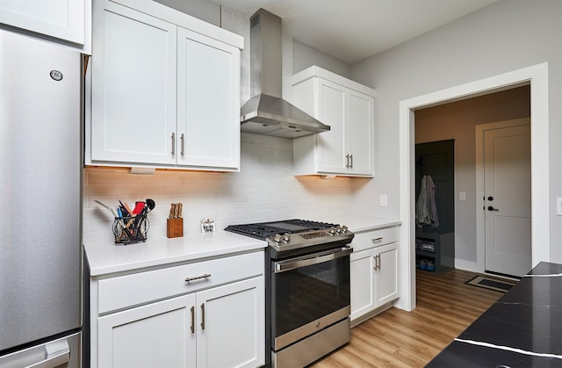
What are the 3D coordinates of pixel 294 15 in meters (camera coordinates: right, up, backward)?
(0.12, 1.46, -2.48)

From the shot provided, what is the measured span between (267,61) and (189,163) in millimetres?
1214

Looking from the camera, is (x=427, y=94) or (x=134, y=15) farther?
(x=427, y=94)

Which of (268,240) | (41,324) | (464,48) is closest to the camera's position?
(41,324)

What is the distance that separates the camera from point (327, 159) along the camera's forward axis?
8.80 feet

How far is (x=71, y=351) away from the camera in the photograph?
105cm

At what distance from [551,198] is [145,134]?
2.75 meters

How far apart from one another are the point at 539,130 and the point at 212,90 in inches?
92.3

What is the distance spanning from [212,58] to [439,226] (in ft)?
14.0

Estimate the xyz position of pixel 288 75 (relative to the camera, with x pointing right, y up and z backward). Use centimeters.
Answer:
(7, 106, -280)

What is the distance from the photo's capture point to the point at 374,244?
8.64 feet

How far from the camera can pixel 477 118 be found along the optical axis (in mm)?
4199

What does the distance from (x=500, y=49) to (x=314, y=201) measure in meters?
2.02

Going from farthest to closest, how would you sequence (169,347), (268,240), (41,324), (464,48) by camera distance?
(464,48) > (268,240) > (169,347) > (41,324)

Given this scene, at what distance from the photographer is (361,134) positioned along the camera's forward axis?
3.02 metres

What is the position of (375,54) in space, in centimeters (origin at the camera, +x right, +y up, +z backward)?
(105, 145, -318)

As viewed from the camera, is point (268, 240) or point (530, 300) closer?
point (530, 300)

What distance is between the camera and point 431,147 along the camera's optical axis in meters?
4.71

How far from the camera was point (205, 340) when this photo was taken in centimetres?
158

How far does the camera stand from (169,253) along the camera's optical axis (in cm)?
150

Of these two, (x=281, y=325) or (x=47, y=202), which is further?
(x=281, y=325)

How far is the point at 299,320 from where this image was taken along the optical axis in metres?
1.93

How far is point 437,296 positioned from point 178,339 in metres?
2.95
